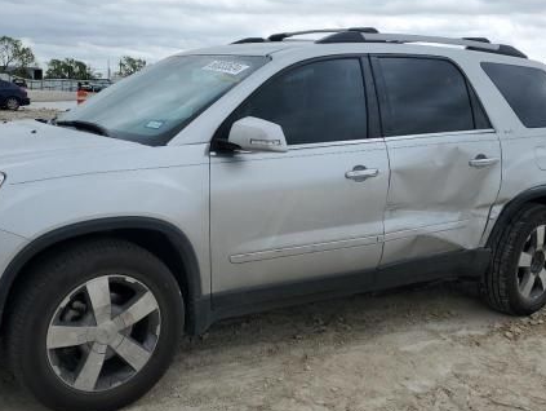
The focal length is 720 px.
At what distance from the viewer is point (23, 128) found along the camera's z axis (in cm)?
388

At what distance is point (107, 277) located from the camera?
3.08 m

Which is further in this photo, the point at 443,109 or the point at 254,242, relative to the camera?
the point at 443,109

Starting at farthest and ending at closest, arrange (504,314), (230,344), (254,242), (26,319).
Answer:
(504,314) → (230,344) → (254,242) → (26,319)

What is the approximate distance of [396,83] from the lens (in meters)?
4.21

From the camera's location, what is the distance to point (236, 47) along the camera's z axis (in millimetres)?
4307

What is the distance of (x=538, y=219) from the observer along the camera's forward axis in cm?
477

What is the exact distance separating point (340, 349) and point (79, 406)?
63.2 inches

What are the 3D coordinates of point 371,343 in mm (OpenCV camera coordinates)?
(572, 806, 4270)

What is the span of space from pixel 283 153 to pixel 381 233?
2.58 ft

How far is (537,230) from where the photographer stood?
4.78 m

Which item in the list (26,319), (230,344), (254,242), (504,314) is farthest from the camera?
(504,314)

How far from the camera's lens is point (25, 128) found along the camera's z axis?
3879mm

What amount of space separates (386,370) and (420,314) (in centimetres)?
101

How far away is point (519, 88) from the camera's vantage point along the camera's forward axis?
16.0 ft

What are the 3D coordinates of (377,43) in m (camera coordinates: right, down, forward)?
(0.61, -0.95, 4.31)

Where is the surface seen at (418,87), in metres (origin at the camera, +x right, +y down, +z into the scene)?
(0.85, -0.69, 4.32)

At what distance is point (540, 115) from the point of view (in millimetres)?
4899

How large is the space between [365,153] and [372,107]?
0.30 metres

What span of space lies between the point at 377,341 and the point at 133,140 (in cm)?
190

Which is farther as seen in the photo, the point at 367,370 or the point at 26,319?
the point at 367,370

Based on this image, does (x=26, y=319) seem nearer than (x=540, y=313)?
Yes

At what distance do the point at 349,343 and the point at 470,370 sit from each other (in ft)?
2.24
